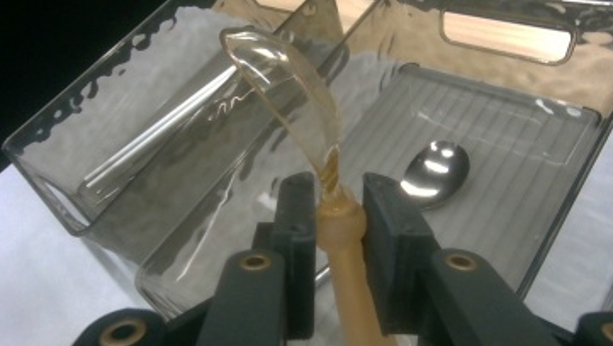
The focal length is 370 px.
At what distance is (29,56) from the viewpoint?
442 mm

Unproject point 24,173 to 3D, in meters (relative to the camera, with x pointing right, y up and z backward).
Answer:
(-0.205, -0.001, -0.265)

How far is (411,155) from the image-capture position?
0.267m

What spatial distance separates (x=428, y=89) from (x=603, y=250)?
0.159 meters

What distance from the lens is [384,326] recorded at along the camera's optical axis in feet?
0.248

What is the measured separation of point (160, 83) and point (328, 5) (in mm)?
189

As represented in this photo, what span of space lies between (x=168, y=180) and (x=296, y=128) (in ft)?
0.589

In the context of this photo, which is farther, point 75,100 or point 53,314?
point 75,100

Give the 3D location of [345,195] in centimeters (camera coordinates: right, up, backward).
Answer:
(1.0, -0.6, -9.3)

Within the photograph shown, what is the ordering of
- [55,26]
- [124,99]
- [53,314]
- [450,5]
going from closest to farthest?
1. [450,5]
2. [53,314]
3. [124,99]
4. [55,26]

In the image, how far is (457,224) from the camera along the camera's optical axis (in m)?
0.230

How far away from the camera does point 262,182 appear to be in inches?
9.23

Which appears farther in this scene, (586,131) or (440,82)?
(440,82)

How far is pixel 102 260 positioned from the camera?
0.297m

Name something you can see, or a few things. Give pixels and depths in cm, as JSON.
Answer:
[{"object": "steel spoon", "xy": [437, 168], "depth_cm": 22.8}]

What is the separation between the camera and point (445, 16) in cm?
26.1

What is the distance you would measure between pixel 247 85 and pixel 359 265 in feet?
0.663

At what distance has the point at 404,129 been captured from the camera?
0.281m
